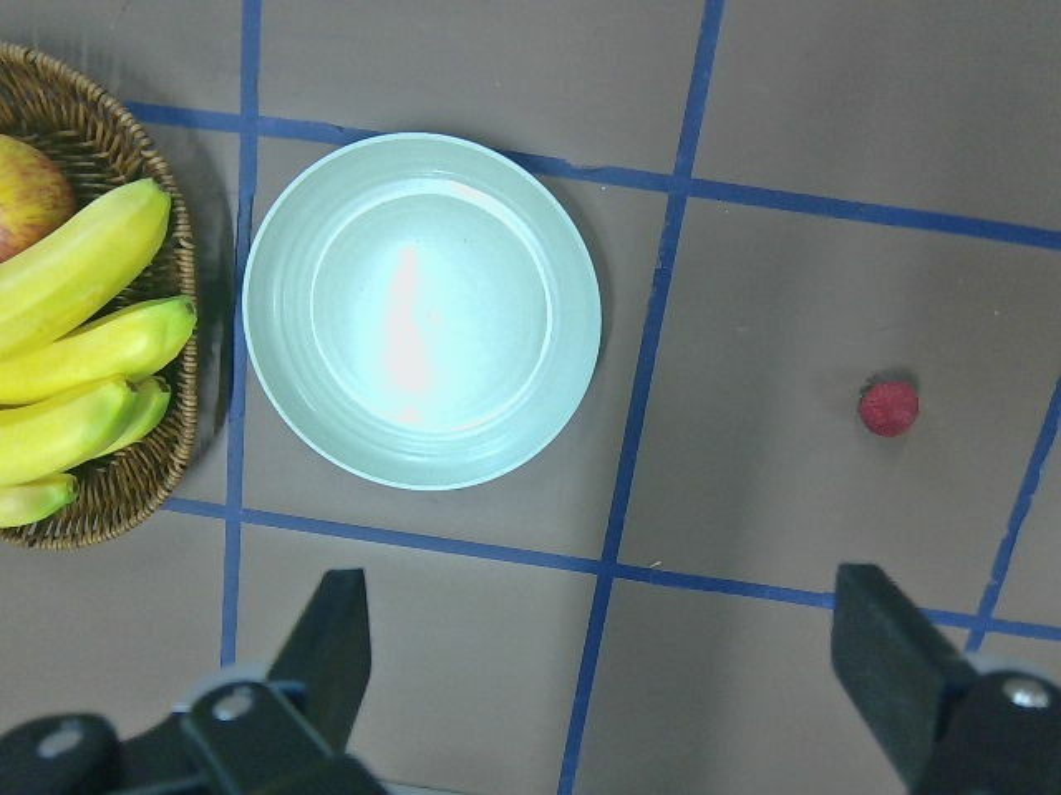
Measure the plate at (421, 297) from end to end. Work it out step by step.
Actual span ≈ 19.7 cm
Edges: (265, 217), (578, 405)
Span in the image = √((578 − 265)² + (405 − 217)²) = 365 px
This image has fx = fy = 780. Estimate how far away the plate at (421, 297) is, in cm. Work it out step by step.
Distance = focal length × actual span ÷ span in the image = 780 × 19.7 ÷ 365 = 42.1 cm
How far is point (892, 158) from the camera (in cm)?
41.4
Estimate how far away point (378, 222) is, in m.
0.428
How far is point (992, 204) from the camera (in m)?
0.418
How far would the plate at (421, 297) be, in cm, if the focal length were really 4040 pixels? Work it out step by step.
Distance = focal length × actual span ÷ span in the image = 4040 × 19.7 ÷ 365 = 218.0 cm
